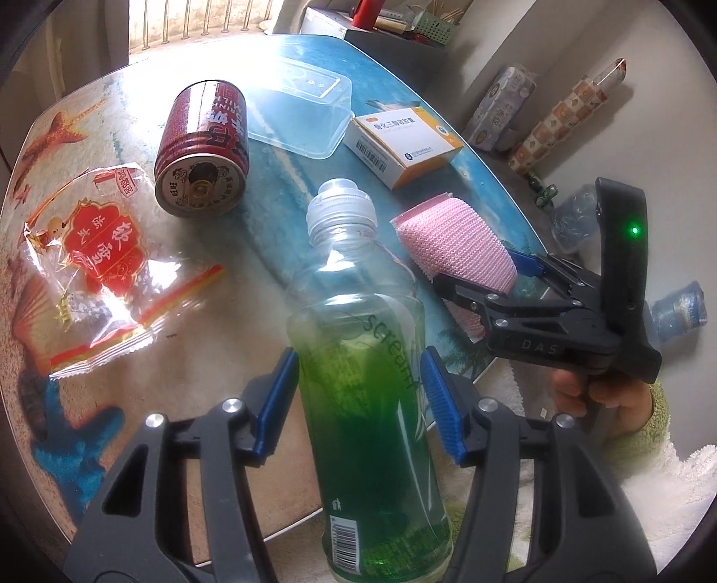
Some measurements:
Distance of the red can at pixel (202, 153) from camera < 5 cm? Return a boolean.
False
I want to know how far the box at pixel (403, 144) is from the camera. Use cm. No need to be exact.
About 22 cm
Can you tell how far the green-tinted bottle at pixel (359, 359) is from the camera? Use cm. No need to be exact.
About 11 cm
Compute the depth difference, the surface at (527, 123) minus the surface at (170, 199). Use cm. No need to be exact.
About 105 cm
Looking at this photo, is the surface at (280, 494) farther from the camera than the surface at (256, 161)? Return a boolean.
False
